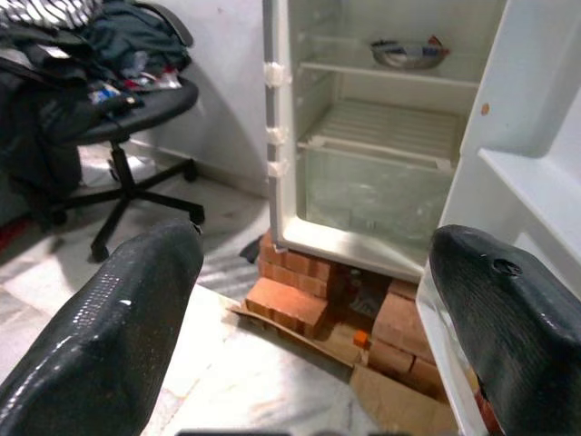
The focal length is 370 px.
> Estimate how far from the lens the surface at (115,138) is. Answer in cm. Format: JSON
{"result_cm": 99.3}
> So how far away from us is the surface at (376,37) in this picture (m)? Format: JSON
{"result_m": 0.870}
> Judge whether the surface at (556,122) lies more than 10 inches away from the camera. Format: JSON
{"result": true}
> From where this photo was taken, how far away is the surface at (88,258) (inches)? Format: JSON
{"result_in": 46.0}
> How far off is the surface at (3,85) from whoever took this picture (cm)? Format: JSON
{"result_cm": 83.6}
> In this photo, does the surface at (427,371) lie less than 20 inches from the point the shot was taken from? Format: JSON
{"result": false}
